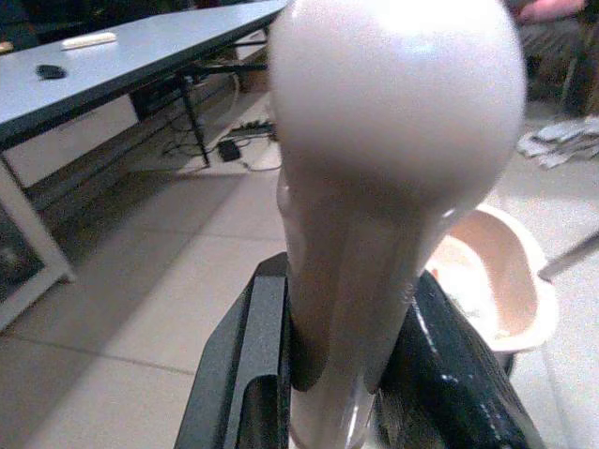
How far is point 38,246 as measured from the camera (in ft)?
3.723

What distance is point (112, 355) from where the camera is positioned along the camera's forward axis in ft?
3.167

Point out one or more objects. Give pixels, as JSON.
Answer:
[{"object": "pale pink broom handle", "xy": [393, 104]}]

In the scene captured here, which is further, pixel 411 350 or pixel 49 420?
pixel 49 420

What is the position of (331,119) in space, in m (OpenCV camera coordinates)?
(0.004, -0.014, 0.051)

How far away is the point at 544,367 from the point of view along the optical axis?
31.41 inches

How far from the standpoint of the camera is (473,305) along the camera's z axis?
1.834ft

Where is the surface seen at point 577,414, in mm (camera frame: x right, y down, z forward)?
(531, 363, 723)

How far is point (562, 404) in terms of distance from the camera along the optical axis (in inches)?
29.17

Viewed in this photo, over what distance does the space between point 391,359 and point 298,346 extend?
0.017m

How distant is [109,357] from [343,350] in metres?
1.069

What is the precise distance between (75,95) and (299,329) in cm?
56.0

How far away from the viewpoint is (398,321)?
0.060 m

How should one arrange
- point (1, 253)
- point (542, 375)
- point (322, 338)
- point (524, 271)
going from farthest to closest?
point (1, 253)
point (542, 375)
point (524, 271)
point (322, 338)

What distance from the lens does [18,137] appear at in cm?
45.9

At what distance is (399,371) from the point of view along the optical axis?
0.214 feet

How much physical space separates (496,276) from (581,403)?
410 millimetres

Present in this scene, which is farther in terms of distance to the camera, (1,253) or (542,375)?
(1,253)
